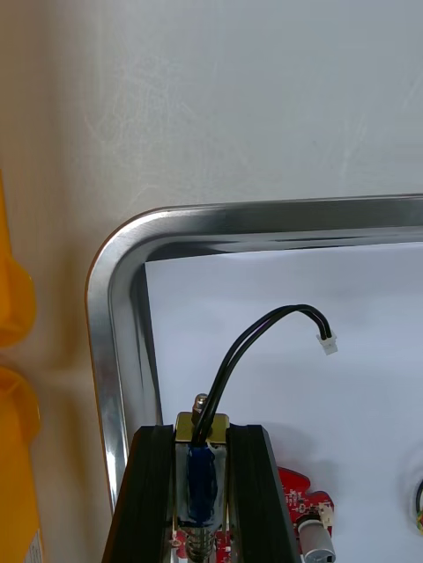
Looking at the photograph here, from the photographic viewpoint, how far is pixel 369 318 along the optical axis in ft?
0.57

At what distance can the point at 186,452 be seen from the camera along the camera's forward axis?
0.309 ft

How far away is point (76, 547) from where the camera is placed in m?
0.20

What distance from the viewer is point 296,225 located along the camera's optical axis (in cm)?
13.6

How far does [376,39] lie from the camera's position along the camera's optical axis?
151 millimetres

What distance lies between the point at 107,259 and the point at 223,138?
0.08 meters

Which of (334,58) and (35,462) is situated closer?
(334,58)

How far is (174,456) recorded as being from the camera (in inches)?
3.69

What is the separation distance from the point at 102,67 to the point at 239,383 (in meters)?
0.17

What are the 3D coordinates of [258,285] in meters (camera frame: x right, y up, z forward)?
(0.027, -0.006, 0.170)

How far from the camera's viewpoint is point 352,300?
171mm

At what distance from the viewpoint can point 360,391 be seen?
0.18 m

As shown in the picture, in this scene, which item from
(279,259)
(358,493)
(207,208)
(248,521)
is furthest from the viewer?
(358,493)

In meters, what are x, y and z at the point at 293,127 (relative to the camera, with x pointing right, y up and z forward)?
(0.041, 0.067, 0.158)

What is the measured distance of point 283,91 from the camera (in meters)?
0.15

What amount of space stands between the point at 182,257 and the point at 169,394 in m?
0.07

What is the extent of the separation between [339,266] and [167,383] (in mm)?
105

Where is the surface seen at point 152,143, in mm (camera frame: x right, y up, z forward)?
(-23, 60, 160)

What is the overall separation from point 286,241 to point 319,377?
0.08m

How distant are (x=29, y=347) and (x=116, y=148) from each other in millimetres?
112

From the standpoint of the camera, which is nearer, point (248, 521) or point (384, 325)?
point (248, 521)

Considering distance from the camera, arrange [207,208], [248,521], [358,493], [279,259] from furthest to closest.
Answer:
[358,493] > [279,259] > [207,208] > [248,521]

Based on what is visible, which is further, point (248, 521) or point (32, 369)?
point (32, 369)
